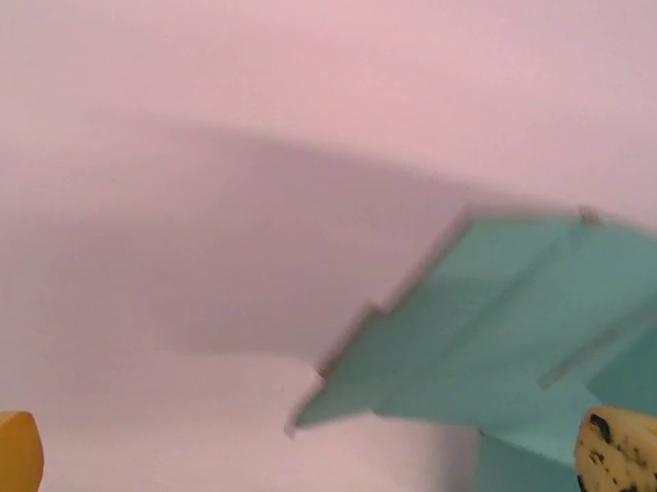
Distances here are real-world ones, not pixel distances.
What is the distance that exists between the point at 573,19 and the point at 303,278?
11.83 inches

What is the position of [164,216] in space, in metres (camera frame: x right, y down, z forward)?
(-0.069, -0.013, 0.220)

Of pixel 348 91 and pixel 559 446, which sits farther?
pixel 348 91

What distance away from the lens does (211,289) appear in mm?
216

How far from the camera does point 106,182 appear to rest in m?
0.22

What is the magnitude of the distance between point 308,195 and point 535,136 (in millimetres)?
158

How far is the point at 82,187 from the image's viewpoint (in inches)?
8.33

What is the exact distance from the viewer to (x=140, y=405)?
0.19m

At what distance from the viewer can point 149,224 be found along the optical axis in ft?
0.71

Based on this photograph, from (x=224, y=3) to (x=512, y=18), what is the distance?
0.20 meters

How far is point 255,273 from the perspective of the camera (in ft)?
0.74

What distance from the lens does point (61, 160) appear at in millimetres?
213

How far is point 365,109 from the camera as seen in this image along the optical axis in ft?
0.93

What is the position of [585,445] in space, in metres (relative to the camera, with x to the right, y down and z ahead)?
(0.046, 0.035, 0.097)

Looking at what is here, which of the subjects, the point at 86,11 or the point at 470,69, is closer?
the point at 86,11

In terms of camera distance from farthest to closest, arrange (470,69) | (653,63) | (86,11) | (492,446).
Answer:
(653,63), (470,69), (86,11), (492,446)

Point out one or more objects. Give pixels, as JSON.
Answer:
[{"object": "paper box", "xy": [523, 321]}]

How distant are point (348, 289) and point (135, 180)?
4.07 inches
